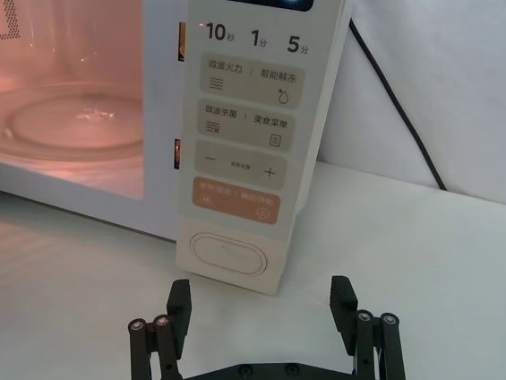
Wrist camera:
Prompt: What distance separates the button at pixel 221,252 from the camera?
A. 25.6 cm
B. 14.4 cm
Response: A. 25.6 cm

